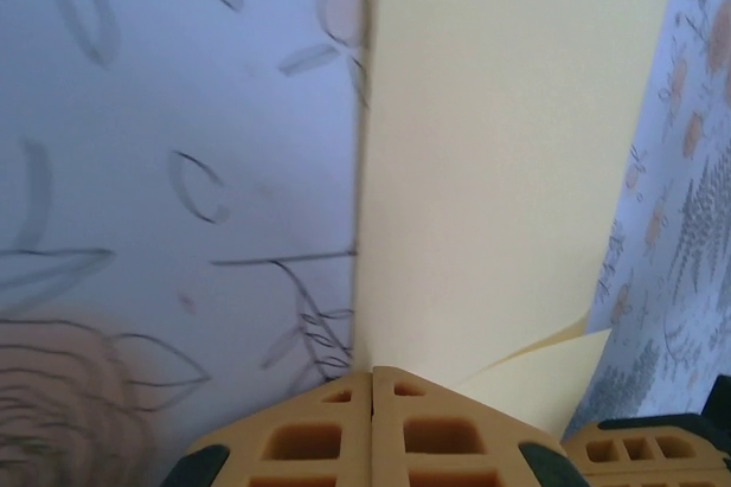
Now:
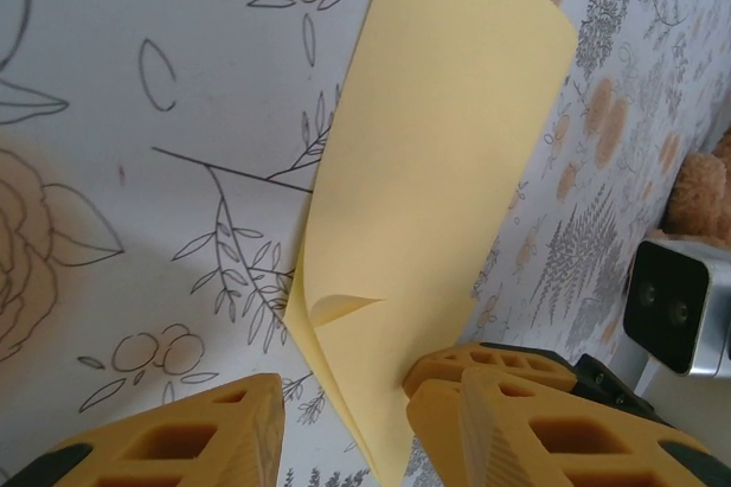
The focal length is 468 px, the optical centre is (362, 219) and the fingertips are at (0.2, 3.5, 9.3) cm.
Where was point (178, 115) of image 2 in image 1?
[231, 220]
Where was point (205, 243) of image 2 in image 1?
[293, 340]
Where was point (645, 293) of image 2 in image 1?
out of view
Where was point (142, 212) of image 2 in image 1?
[218, 332]
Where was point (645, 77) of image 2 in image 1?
out of view
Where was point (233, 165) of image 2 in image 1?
[304, 250]
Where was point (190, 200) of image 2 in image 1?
[265, 303]
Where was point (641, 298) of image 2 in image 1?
out of view
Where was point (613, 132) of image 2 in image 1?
out of view
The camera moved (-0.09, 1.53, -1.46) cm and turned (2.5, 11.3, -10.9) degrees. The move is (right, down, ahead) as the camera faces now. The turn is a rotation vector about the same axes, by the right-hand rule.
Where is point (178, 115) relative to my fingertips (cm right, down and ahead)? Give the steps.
Same point in image 1: (231, 220)
Lens distortion: small
Corrected for the turn = (231, 220) rotated by (-2.5, -11.3, 10.9) degrees = (125, 205)
Shift in y = 205 - 115 = 90 px
Pixels from centre = 205 - 219 = -14 px
Depth = (focal length * move down - pixels from centre * move ahead) / shift = (468 * 1.53 - (-14) * (-1.46)) / 90 = (716.04 - 20.44) / 90 = 695.6 / 90 = 7.7 cm
Right of the camera = (x - centre x) * depth / focal length = (178 - 362) * 7.7 / 468 = -3.0 cm
Down from the camera = (y - centre y) * depth / focal length = (115 - 219) * 7.7 / 468 = -1.7 cm
Offset = (right, down, depth) - fingertips = (-3.0, -1.7, 7.7) - (0.2, 3.5, 9.3) = (-3.2, -5.2, -1.6) cm
Between the fingers? no
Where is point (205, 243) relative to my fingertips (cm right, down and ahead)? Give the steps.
Same point in image 1: (293, 340)
Lens distortion: small
Corrected for the turn = (293, 340) rotated by (-2.5, -11.3, 10.9) degrees = (168, 344)
Shift in y = 344 - 243 = 101 px
Pixels from centre = 344 - 219 = 125 px
Depth = (focal length * move down - pixels from centre * move ahead) / shift = (468 * 1.53 - 125 * (-1.46)) / 101 = (716.04 - (-182.5)) / 101 = 898.54 / 101 = 8.9 cm
Right of the camera = (x - centre x) * depth / focal length = (205 - 362) * 8.9 / 468 = -3.0 cm
Down from the camera = (y - centre y) * depth / focal length = (243 - 219) * 8.9 / 468 = 0.5 cm
Offset = (right, down, depth) - fingertips = (-3.0, 0.5, 8.9) - (0.2, 3.5, 9.3) = (-3.2, -3.0, -0.4) cm
Between the fingers? no
